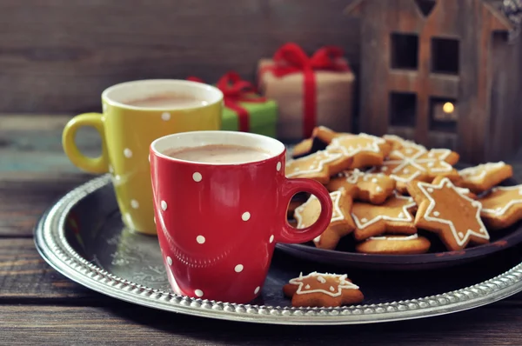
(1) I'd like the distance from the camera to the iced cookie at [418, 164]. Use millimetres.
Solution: 827
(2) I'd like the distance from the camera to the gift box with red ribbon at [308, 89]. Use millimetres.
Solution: 1066
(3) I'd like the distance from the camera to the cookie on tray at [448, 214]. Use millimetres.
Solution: 759
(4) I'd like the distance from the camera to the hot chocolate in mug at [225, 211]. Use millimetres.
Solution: 692
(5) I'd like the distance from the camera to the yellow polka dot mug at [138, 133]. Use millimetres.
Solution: 797
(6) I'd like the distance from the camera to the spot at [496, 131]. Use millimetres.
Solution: 1000
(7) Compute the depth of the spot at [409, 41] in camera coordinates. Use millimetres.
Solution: 1052
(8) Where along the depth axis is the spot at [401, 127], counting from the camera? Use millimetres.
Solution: 1036
